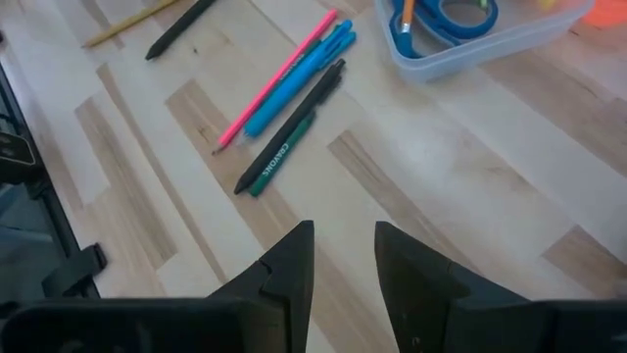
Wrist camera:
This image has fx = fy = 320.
I can touch the pink pen near (265, 91) with my fingertips by moving 5.5 centimetres left, 2.8 centimetres up and 19.6 centimetres forward.
In the end effector's own frame, reaching the dark pen near (292, 127) takes a move of 2.9 centimetres left, 0.2 centimetres up and 16.8 centimetres forward.
